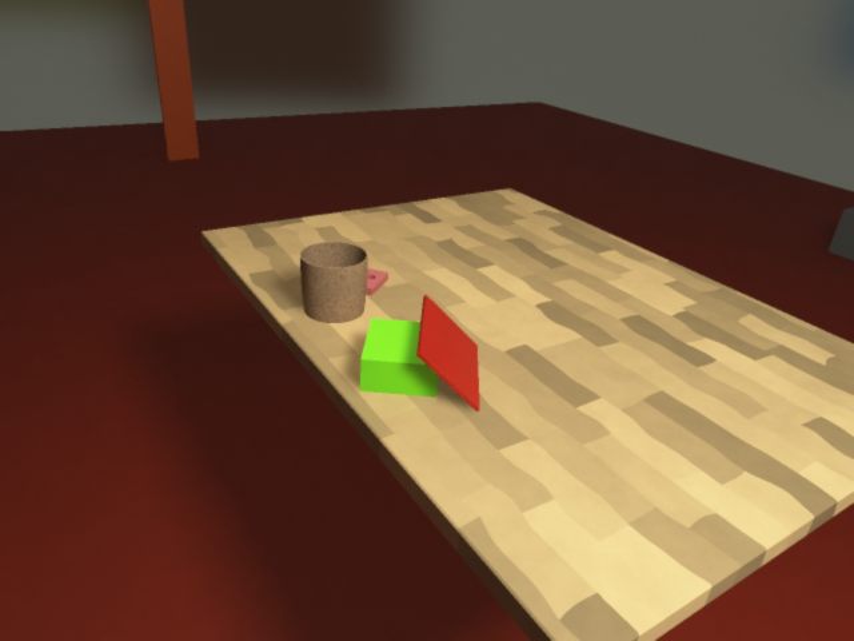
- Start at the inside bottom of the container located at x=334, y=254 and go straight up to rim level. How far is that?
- 0.08m
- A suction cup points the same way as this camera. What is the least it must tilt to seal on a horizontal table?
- 61°
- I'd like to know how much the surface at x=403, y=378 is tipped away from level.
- 90°
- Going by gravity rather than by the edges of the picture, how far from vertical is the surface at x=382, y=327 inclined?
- 90°
